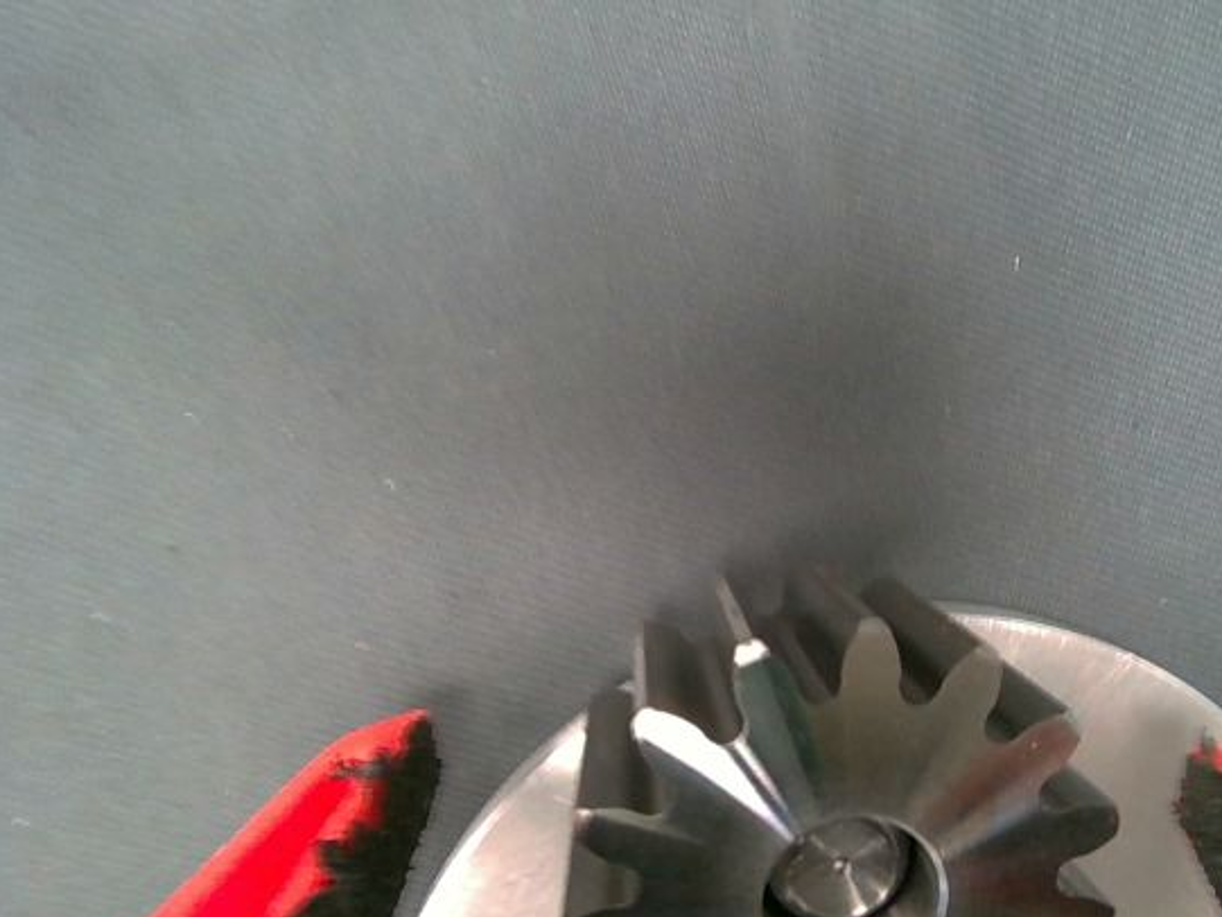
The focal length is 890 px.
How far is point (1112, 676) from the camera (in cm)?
11.2
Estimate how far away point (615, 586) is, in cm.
10.9
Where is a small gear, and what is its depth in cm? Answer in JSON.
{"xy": [834, 811], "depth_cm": 7.3}
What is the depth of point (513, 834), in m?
0.10
